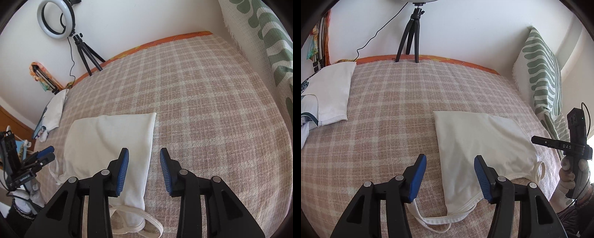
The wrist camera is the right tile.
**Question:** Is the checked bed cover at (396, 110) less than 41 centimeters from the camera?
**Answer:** yes

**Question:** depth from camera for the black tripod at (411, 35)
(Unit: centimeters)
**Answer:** Its depth is about 28 centimeters.

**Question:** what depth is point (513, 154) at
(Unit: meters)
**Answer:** Close to 0.19 meters.

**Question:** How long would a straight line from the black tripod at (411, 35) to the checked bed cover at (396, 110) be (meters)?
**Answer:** They're about 0.31 meters apart.

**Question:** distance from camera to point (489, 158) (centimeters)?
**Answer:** The camera is 16 centimeters from point (489, 158).

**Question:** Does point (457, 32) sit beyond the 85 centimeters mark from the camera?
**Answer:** no

